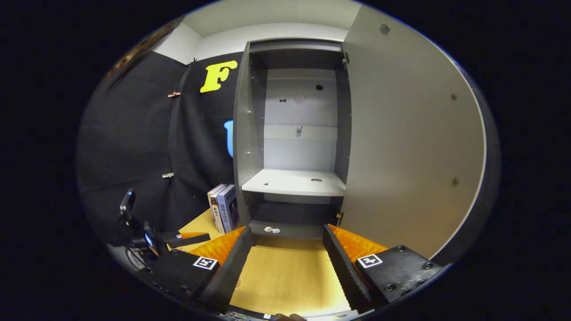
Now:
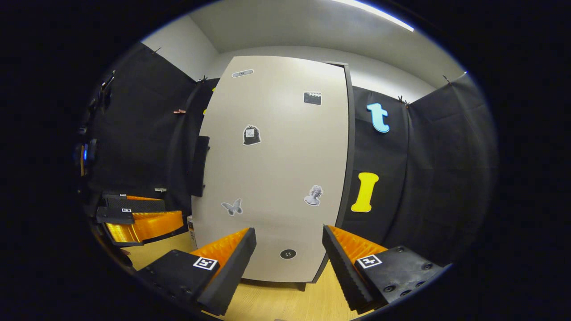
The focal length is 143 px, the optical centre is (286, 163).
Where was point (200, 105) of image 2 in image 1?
[195, 85]
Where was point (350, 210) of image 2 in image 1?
hidden
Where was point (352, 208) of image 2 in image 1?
hidden
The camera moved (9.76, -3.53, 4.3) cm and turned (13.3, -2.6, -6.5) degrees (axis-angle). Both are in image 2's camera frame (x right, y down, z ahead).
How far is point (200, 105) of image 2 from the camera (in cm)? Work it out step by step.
Same point in image 1: (195, 85)
Lens distortion: too large to triangulate
Depth ~ 90.3 cm
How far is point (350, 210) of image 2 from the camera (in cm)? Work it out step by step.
Same point in image 1: hidden, so can't triangulate
Depth ~ 80.8 cm
